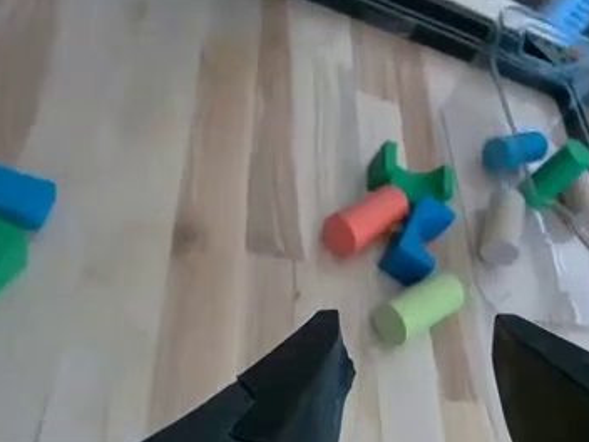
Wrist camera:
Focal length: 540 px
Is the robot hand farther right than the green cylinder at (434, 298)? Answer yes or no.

No

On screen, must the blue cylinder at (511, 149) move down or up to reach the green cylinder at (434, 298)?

Down

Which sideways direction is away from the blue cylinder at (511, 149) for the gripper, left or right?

Left

